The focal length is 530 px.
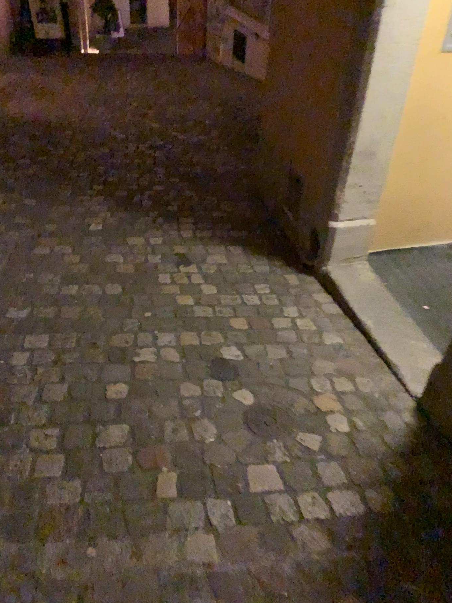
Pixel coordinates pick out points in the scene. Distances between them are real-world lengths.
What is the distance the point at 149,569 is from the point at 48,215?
237 centimetres

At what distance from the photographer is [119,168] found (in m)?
3.99

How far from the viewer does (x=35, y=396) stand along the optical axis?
180 centimetres

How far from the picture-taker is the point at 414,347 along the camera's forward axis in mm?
2120

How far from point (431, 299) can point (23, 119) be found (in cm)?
412

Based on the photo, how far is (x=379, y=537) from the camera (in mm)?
1409

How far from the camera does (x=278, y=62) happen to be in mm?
3015

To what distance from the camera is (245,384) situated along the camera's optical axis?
1942 millimetres

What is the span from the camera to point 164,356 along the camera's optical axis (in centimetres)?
204

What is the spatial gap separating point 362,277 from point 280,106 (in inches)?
47.9

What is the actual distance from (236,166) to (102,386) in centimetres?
276

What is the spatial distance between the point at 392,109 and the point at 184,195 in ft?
5.36

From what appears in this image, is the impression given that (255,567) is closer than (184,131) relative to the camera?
Yes

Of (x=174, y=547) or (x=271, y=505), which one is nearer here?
(x=174, y=547)

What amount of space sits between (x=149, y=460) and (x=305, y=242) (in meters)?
1.53

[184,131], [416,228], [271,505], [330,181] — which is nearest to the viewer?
[271,505]

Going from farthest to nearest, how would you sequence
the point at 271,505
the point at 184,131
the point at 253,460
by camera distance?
1. the point at 184,131
2. the point at 253,460
3. the point at 271,505

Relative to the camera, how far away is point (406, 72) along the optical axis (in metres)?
2.11

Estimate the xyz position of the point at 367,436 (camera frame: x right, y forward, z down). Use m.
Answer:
(0.47, 1.75, 0.45)

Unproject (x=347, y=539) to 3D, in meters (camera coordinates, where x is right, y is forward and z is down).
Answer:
(0.32, 1.40, 0.63)

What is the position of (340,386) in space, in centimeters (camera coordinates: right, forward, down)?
(42, 195, 31)

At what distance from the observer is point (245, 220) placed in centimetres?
326

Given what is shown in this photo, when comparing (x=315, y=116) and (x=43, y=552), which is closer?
(x=43, y=552)
